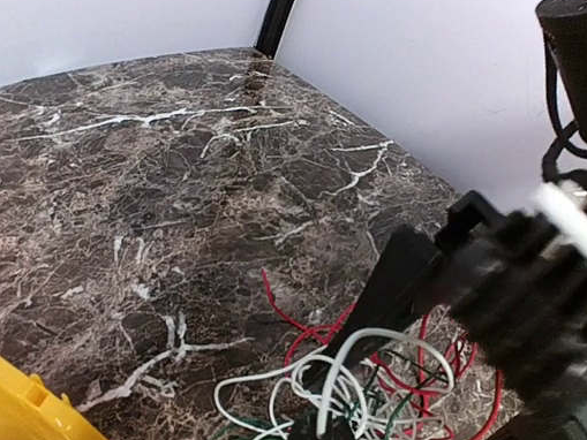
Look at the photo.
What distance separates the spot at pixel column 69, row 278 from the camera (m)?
0.231 meters
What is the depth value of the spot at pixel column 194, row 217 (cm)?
30.7 centimeters
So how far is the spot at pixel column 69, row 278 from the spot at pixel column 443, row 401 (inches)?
10.6 inches
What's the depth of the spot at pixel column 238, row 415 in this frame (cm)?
20.6 centimeters
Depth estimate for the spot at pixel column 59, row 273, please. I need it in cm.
23.1 centimeters
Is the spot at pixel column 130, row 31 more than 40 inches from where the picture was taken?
No
